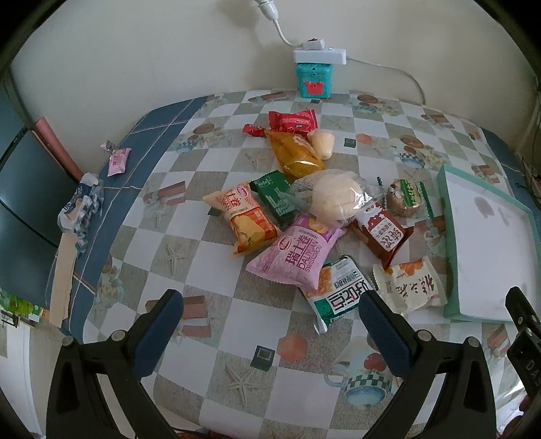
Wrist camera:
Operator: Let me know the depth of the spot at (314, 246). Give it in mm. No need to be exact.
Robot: about 182 mm
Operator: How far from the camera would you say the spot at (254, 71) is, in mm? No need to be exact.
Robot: about 419 mm
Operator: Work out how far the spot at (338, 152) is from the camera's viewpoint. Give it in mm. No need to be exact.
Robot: about 300 mm
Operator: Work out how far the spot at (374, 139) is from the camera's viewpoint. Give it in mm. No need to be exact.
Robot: about 305 mm
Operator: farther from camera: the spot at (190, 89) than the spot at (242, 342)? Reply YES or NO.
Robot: YES
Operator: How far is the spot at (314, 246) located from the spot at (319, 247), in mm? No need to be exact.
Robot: about 5 mm
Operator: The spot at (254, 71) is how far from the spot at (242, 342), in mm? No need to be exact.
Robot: about 579 mm
